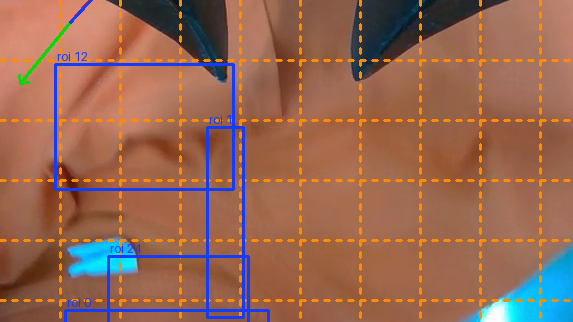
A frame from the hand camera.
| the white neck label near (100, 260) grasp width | 16 millimetres |
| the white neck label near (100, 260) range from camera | 196 millimetres |
